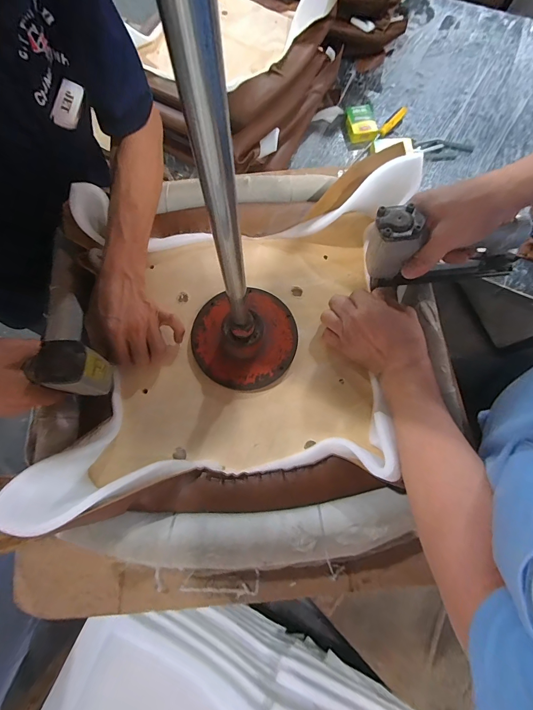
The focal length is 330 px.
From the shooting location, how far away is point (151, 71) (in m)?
0.771

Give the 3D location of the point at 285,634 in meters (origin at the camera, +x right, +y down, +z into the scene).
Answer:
(0.054, 0.888, 1.145)

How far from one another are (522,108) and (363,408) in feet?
3.974

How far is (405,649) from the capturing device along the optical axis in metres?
1.134

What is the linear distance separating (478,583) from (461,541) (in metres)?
0.029

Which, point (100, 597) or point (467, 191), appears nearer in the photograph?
point (467, 191)

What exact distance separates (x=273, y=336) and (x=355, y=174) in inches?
10.61

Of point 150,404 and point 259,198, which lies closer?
point 150,404

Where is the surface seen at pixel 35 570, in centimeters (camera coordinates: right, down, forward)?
(-30.2, 27.7, 44.2)

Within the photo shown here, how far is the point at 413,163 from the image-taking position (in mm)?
439

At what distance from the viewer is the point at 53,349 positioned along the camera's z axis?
0.318 metres

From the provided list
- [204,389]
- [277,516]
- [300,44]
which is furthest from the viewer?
[300,44]

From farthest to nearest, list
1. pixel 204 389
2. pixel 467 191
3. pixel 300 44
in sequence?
pixel 300 44 → pixel 204 389 → pixel 467 191

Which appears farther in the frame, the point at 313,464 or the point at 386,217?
the point at 313,464

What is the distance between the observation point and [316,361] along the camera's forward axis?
1.537 feet

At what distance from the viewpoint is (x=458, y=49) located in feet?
3.566

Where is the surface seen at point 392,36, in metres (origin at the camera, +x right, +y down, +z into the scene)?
(0.389, -0.995, 0.980)

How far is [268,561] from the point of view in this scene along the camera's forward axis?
1.275ft

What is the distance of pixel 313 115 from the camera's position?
95.7 centimetres

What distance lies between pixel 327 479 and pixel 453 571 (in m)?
0.158

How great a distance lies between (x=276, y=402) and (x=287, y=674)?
90.9cm

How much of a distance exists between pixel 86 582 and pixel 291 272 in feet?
1.633

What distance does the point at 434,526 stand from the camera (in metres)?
0.319
